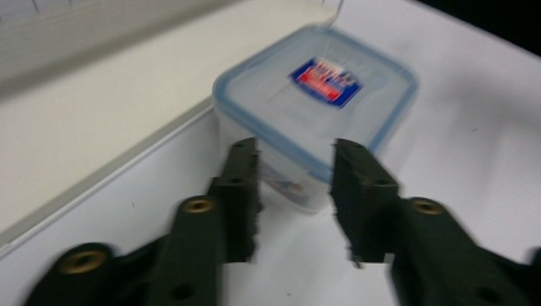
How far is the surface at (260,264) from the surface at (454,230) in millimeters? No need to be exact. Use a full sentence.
The direct distance between the surface at (260,264) and the surface at (454,230) works out to 104 millimetres.
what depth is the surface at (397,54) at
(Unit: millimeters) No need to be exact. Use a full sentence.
The surface at (397,54) appears at a camera distance of 308 millimetres.
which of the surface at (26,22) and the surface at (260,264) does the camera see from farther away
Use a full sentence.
Checking the surface at (26,22) against the surface at (260,264), the farther from the camera turns out to be the surface at (26,22).
